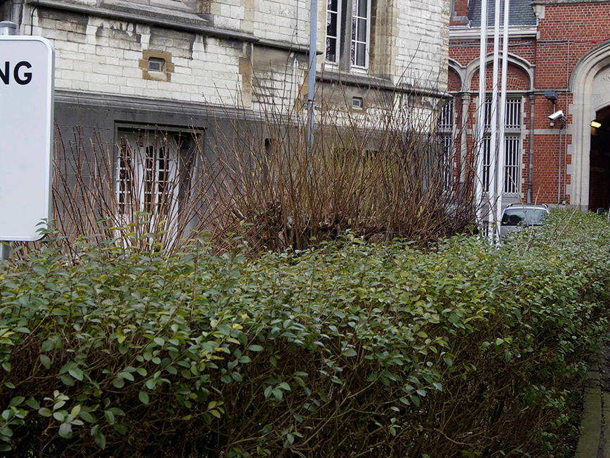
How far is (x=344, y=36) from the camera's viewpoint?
2077 cm

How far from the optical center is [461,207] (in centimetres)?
1119

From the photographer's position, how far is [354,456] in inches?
149

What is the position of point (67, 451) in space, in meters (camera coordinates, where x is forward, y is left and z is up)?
(2.64, 0.56, -0.52)

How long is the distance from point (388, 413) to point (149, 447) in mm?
1309

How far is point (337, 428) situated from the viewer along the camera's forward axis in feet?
11.8

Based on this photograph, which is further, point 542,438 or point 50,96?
point 542,438

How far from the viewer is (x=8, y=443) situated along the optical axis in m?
2.44

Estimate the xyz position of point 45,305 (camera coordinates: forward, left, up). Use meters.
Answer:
(2.74, 0.63, -0.19)

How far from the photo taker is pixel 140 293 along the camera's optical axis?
10.6 feet

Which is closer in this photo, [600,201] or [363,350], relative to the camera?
[363,350]

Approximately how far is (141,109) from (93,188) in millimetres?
7304

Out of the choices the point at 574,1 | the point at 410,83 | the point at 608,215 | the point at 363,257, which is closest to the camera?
the point at 363,257

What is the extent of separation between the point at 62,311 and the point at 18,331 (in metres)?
0.20

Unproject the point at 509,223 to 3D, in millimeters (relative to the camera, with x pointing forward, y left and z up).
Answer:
(26669, -4964, 129)

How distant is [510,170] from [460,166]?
26723 millimetres

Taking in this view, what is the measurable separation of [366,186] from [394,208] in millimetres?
415

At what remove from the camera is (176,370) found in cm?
279

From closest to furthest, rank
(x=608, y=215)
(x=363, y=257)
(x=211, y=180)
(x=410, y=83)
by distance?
(x=363, y=257)
(x=211, y=180)
(x=410, y=83)
(x=608, y=215)

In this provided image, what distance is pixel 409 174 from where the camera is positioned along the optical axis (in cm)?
1042

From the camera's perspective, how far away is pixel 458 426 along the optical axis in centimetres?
471

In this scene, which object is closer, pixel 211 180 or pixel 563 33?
pixel 211 180

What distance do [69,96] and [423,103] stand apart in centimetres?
799
